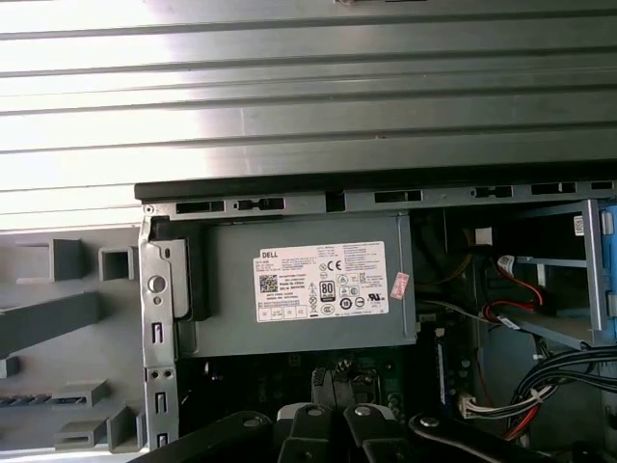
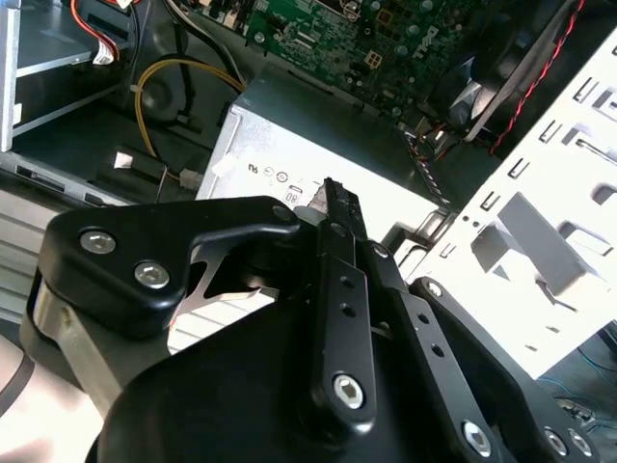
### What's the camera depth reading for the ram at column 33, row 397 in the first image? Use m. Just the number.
0.362

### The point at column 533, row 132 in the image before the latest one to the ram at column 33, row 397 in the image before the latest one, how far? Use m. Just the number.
0.560

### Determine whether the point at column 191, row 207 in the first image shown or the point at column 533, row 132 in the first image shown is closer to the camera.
point at column 191, row 207 in the first image shown

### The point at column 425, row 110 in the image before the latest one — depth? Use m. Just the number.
0.388

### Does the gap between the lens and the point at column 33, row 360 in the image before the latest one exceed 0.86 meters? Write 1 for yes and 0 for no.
0

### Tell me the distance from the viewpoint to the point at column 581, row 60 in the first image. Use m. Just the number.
0.393

